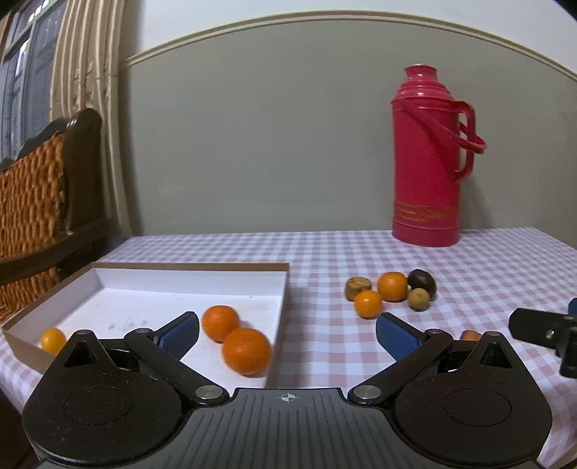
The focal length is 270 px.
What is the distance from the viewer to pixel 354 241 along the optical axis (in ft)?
1.73

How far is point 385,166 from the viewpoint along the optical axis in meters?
0.57

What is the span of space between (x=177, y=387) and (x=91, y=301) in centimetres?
37.3

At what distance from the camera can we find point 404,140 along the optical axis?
446mm

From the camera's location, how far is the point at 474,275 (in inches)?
13.24

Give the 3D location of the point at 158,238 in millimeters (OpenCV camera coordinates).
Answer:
(-333, -26, 640)

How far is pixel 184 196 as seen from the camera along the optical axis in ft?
2.17

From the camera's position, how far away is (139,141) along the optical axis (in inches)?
24.89

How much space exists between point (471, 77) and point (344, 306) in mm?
656

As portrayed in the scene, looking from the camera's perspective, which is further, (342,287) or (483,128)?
(483,128)

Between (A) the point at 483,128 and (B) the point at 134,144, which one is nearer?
(A) the point at 483,128

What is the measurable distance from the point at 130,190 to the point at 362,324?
721 mm

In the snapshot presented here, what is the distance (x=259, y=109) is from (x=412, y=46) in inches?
16.34

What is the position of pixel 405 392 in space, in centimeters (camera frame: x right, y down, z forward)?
(3.0, 3.7, 5.7)

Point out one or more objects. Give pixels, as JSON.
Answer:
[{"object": "wicker-backed wooden chair", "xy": [31, 202]}, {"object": "shallow brown box", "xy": [281, 288]}]

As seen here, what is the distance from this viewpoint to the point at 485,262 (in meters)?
0.37

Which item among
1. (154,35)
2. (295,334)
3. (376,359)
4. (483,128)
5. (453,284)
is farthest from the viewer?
(154,35)

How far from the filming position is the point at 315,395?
60 millimetres
